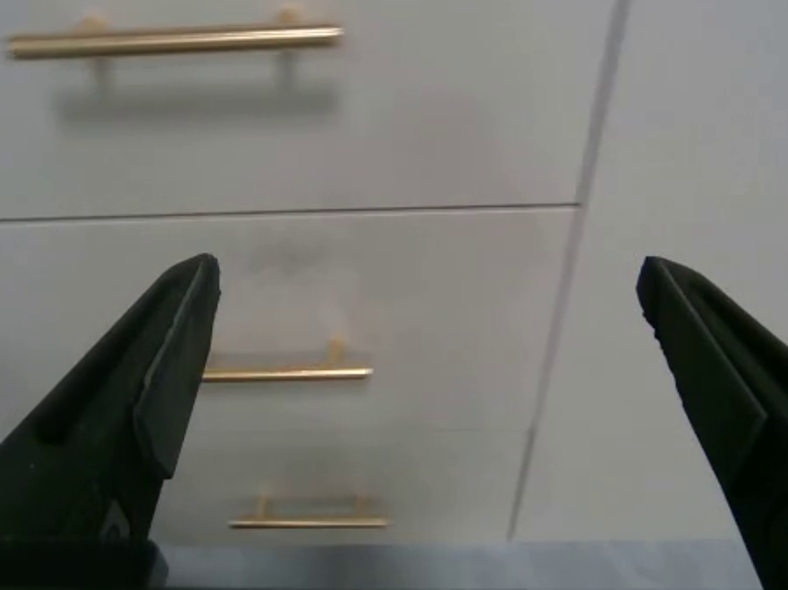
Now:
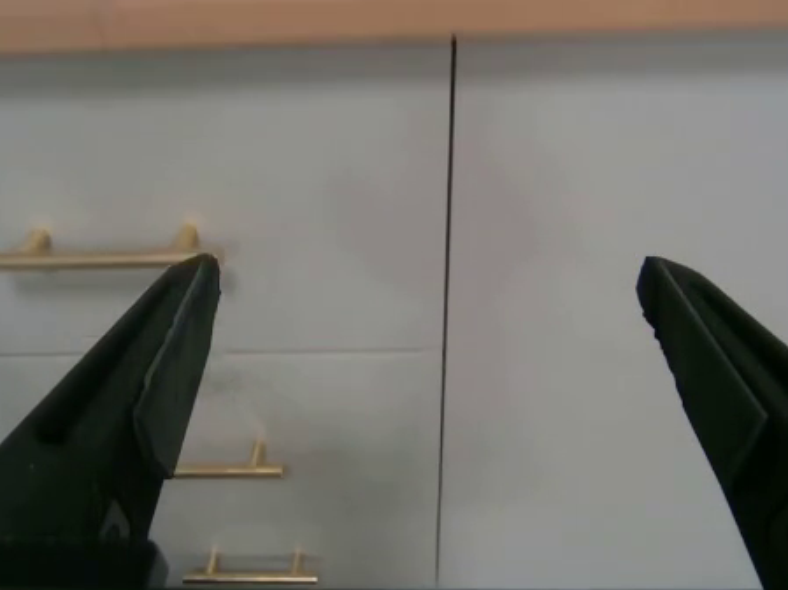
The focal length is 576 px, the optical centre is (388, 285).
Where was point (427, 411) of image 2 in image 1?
[542, 294]
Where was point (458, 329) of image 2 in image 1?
[602, 169]
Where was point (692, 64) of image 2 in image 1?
out of view
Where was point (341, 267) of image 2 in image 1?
[473, 72]
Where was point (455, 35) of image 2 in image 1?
out of view
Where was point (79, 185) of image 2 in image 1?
out of view
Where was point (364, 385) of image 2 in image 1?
[473, 256]
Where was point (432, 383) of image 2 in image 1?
[556, 252]
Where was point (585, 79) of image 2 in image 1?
out of view
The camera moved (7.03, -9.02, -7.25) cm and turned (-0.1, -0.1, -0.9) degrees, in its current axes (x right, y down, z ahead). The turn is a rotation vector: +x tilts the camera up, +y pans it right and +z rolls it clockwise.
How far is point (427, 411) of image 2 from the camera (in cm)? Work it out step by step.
Match in image 1: (542, 294)
Lens distortion: small
Corrected for the turn = (542, 294) rotated by (0.1, 0.1, 0.9) degrees = (543, 295)
Shift in x = 543 - 427 = 116 px
Pixels from centre = 543 - 388 = 155 px
Depth = (focal length * move right - pixels from centre * move ahead) / shift = (576 * 7.03 - 155 * (-7.25)) / 116 = (4049.28 - (-1123.75)) / 116 = 5173.03 / 116 = 44.6 cm
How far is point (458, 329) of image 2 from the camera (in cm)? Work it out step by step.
Match in image 1: (602, 169)
Lens distortion: small
Corrected for the turn = (602, 169) rotated by (0.1, 0.1, 0.9) degrees = (605, 171)
Shift in y = 171 - 329 = -158 px
Pixels from centre = 171 - 285 = -114 px
Depth = (focal length * move down - pixels from centre * move ahead) / shift = (576 * (-9.02) - (-114) * (-7.25)) / (-158) = (-5195.52 - 826.5) / (-158) = -6022.02 / (-158) = 38.1 cm
